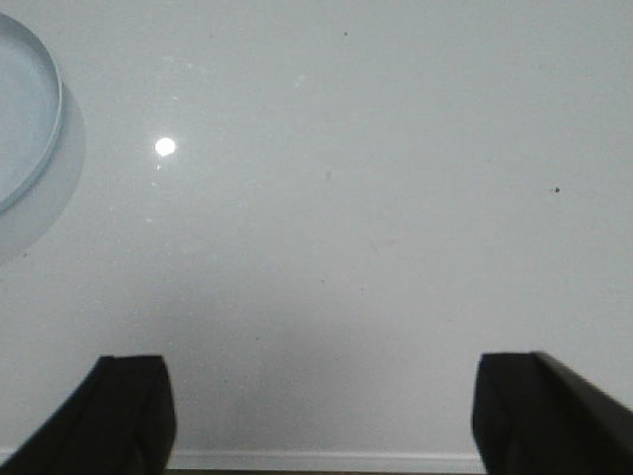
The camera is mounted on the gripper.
Checking: how far is the spot at pixel 185,135 from my camera right now?
Looks like 401 mm.
So is the spot at pixel 135,118 further from the camera than 530 mm, would you say? Yes or no?
no
Which is farther away in this picture, the spot at pixel 285,268 or the spot at pixel 458,63?
The spot at pixel 458,63 is further away.
Tell me if the spot at pixel 125,334 is nearer to the camera than 870 mm. Yes or no?
yes
